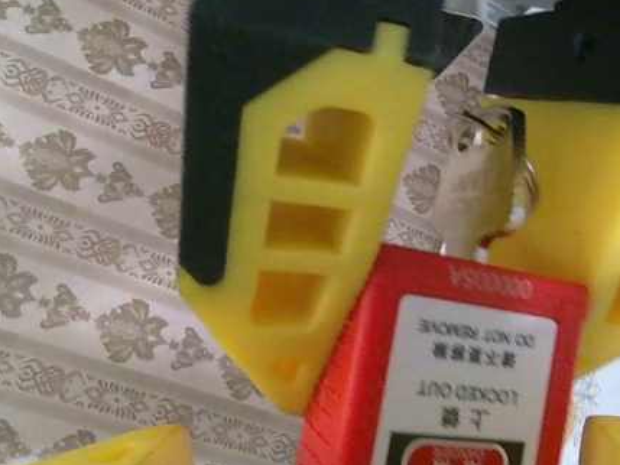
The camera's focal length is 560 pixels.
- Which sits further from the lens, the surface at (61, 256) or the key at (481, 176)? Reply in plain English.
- Between the surface at (61, 256) and the key at (481, 176), the one that lies farther from the camera is the surface at (61, 256).
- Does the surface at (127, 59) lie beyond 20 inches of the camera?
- Yes.
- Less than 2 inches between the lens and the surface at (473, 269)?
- No.
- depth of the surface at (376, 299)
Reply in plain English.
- Judging by eye, the surface at (376, 299) is 3.0 inches from the camera.
